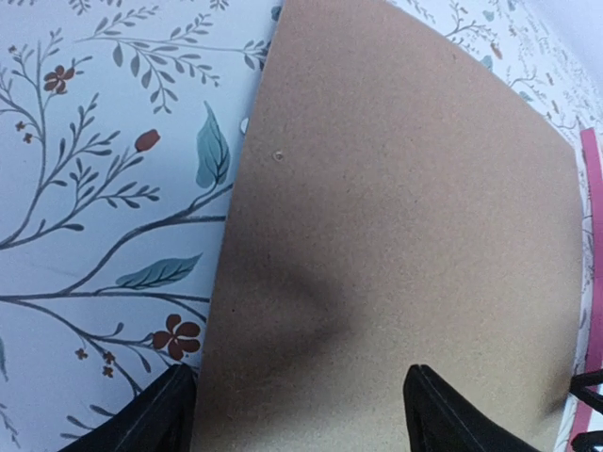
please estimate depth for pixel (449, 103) Estimated at 16.1 centimeters.
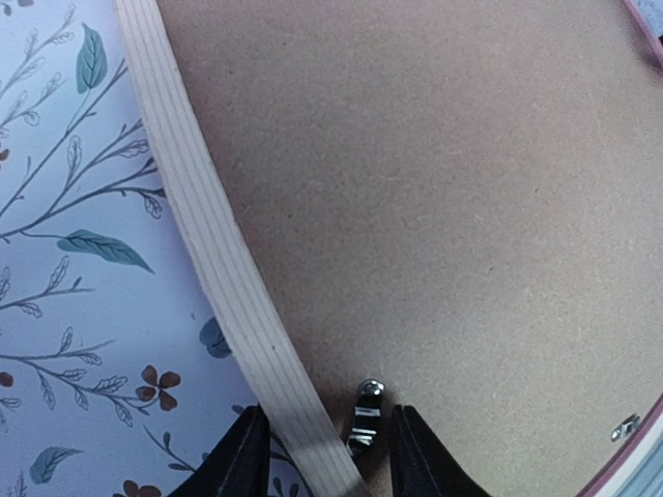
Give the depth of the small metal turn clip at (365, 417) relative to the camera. 9.4 centimeters, roughly.
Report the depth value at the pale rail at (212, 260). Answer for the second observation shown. That's 8.2 centimeters.
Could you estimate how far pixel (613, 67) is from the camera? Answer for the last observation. That's 13.7 centimeters.
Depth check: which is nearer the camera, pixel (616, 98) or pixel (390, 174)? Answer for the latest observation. Pixel (390, 174) is closest.
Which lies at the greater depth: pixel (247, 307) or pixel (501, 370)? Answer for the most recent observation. Pixel (501, 370) is further away.
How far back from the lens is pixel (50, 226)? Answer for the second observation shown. About 9.0 centimeters.
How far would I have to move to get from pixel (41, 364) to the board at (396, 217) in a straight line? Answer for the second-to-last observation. Approximately 15.0 centimeters.
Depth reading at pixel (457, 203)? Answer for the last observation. About 10.7 centimeters from the camera.
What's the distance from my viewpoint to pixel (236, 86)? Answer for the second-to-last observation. It's 11.7 centimeters away.
